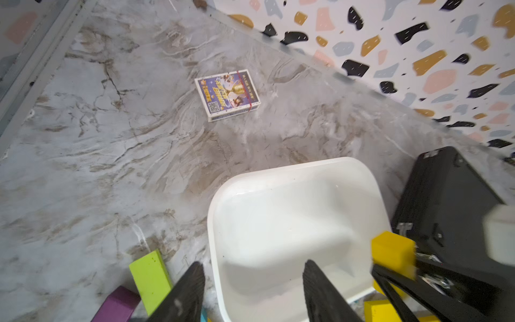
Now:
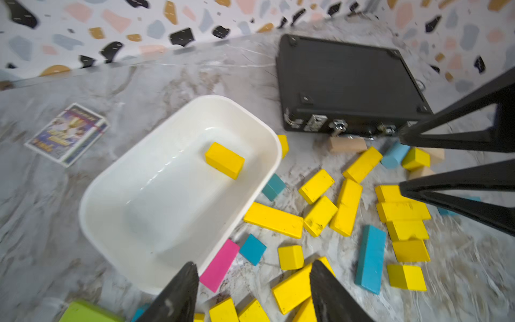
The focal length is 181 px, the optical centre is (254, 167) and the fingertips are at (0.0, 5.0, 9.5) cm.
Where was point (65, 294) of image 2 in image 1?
[149, 234]
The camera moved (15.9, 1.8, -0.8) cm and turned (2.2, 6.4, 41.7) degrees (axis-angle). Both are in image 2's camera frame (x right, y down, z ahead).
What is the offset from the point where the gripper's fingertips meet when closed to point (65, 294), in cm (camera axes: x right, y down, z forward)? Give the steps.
In image 1: (149, 234)
Lens distortion: small
Corrected for the turn = (149, 234) rotated by (-2.2, -6.4, -41.7) degrees = (201, 310)
Parallax in x = 201 - 65 = 136 px
Pixels from centre = 201 - 254 = -53 px
Depth = (focal length * move right - pixels from centre * move ahead) / parallax = (181 * 15.9 - (-53) * (-0.8)) / 136 = (2877.9 - 42.4) / 136 = 2835.5 / 136 = 20.8 cm
Right of the camera ≈ -21.8 cm
Down from the camera ≈ 13.6 cm
Offset = (right, down, depth) - fingertips = (-21.8, 13.6, 20.8) - (0.0, 5.0, 9.5) = (-21.8, 8.6, 11.3) cm
Between the fingers? no
